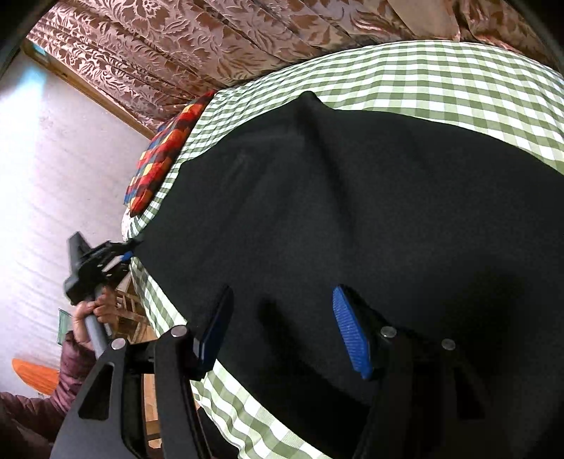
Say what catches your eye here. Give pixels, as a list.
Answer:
- green checked sheet (440, 81)
- black pants (352, 212)

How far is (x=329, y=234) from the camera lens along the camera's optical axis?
0.143m

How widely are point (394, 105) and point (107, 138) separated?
1.962m

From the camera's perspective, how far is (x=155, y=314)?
0.266 metres

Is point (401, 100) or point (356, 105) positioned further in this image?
point (356, 105)

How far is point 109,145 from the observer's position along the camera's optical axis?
4.012 ft

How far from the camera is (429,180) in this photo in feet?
0.363

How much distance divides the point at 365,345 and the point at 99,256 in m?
0.382

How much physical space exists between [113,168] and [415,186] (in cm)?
195.1

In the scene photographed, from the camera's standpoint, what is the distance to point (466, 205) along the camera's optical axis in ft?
0.306

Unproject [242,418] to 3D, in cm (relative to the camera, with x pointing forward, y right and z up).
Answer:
(12.5, -3.1, -14.5)

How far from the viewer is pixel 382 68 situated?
19.4 cm

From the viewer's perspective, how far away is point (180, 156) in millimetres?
508

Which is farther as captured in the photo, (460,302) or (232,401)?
(232,401)

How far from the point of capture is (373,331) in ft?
0.247

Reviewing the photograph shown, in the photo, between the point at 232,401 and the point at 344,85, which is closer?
the point at 232,401

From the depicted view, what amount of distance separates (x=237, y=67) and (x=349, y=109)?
0.394 meters

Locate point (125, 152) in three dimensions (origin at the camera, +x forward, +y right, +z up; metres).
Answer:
(1.350, -1.295, 0.697)
